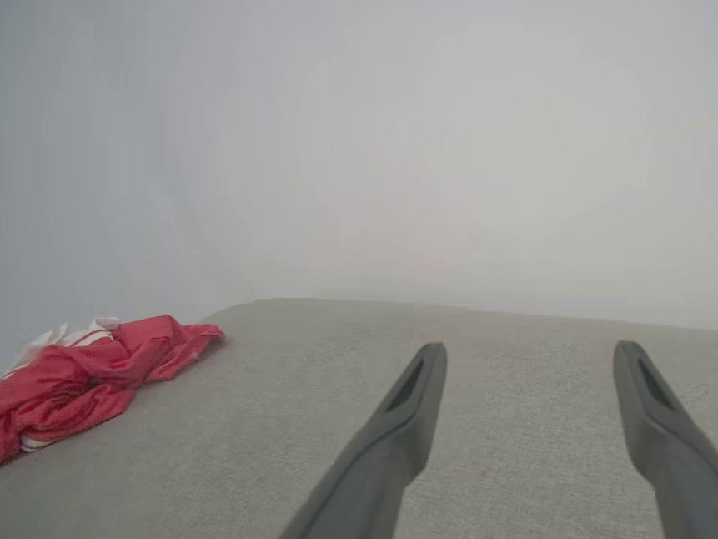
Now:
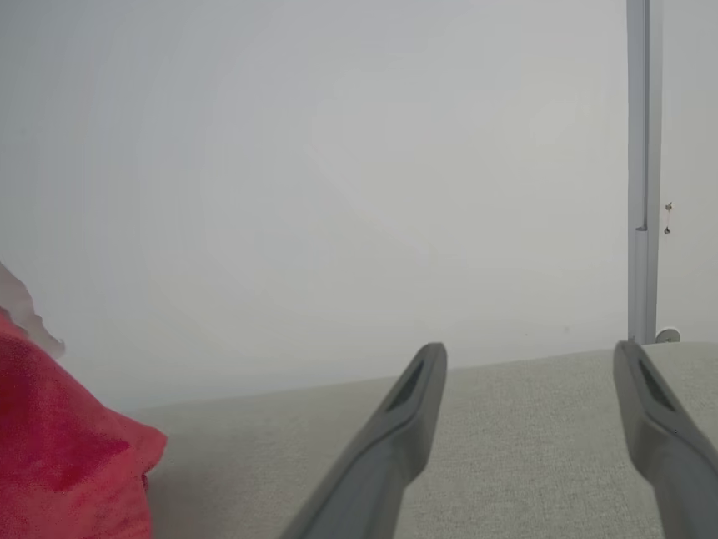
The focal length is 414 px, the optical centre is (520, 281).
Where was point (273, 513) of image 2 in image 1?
[544, 424]
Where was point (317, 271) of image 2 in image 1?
[559, 199]
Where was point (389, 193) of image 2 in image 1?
[653, 123]
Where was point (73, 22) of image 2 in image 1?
out of view
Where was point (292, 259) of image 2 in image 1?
[538, 183]
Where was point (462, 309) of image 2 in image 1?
[699, 264]
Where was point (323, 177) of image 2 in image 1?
[587, 100]
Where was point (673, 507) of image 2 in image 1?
on the gripper
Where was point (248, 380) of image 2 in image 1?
[475, 292]
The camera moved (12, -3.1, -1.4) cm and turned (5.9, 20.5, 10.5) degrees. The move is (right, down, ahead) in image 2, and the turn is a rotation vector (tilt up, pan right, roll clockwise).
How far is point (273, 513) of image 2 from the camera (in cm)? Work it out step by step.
In image 1: (544, 424)
Lens distortion: small
Corrected for the turn = (544, 424) rotated by (-5.9, -20.5, -10.5) degrees = (423, 486)
Shift in x = 423 - 273 = 150 px
Pixels from centre = 423 - 520 = -97 px
Depth = (focal length * move right - pixels from centre * move ahead) / shift = (414 * 12 - (-97) * (-1.4)) / 150 = (4968 - 135.8) / 150 = 4832.2 / 150 = 32.2 cm
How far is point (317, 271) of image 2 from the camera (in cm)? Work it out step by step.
In image 1: (559, 199)
Lens distortion: small
Corrected for the turn = (559, 199) rotated by (-5.9, -20.5, -10.5) degrees = (397, 249)
Shift in x = 397 - 317 = 80 px
Pixels from centre = 397 - 520 = -123 px
Depth = (focal length * move right - pixels from centre * move ahead) / shift = (414 * 12 - (-123) * (-1.4)) / 80 = (4968 - 172.2) / 80 = 4795.8 / 80 = 59.9 cm
